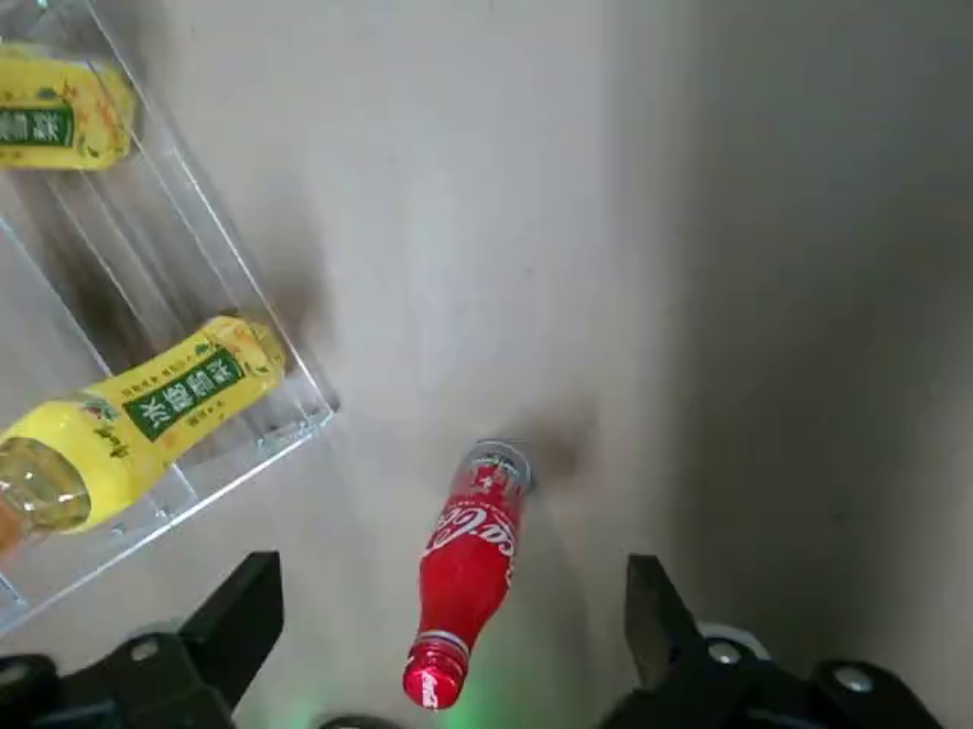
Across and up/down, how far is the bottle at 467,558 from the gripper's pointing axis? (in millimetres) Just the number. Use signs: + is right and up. [-6, -68]
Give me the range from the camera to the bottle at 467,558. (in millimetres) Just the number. 315
